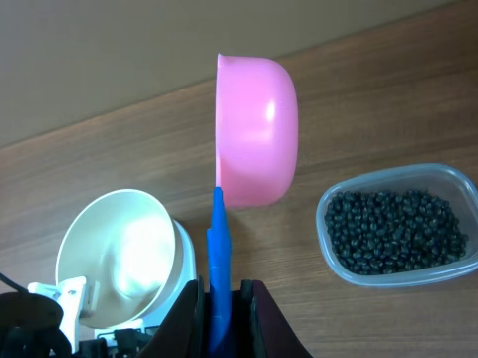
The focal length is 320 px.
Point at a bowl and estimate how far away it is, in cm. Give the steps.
Position in the image: (434, 178)
Edges: (396, 168), (415, 285)
Span in the image = √((415 - 396)² + (285 - 168)²) = 119 px
Physical span ≈ 12.3 cm
Distance = focal length · physical span / span in the image = 320 · 12.3 / 119 = 33.1 cm
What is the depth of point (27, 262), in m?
0.557
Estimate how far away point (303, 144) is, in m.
0.487
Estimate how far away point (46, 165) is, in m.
0.649
